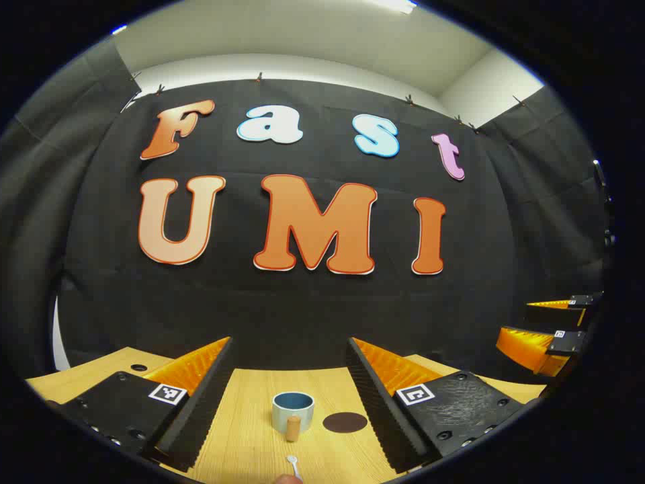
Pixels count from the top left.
[request] What's the depth to the point at (240, 96)? [metres] Answer in JSON.
[reply] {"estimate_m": 0.584}
[request] How far is it from the point at (293, 236) over to the point at (236, 309)? [metres] Answer in JSON.
[reply] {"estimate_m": 0.287}
[request] the point at (236, 309) or the point at (453, 284) nearer to camera
Answer in JSON.
[reply] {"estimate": "point at (236, 309)"}
[request] Range to the point at (441, 208)? [metres] Answer in JSON.
[reply] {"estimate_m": 0.661}
[request] In three-dimensional space, how far apart are the point at (338, 157) and the point at (441, 208)? [metres] Answer in JSON.
[reply] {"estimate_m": 0.397}
[request] what depth is the point at (435, 345) at
[metres] Answer in JSON.
[reply] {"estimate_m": 0.640}
